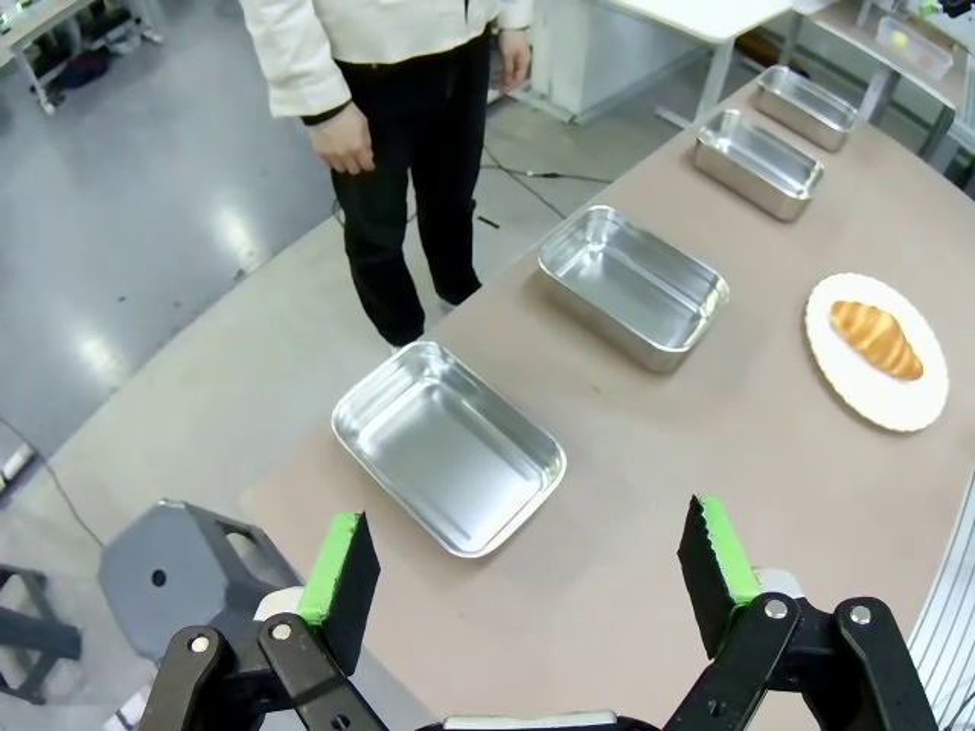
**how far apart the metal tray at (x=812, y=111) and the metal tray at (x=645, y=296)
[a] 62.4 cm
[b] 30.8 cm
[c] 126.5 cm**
a

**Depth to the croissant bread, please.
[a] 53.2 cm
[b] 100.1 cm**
a

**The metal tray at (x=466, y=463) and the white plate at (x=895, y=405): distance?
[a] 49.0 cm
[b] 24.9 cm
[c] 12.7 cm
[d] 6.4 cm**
a

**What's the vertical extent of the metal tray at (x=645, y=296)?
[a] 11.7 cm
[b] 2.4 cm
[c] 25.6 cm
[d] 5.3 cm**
d

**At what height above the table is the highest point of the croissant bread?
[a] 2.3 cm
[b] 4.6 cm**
b

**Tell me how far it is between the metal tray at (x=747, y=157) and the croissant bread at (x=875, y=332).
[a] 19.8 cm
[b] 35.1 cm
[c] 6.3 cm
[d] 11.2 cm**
b

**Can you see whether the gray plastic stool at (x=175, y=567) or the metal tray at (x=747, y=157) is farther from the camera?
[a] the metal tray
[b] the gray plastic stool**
b

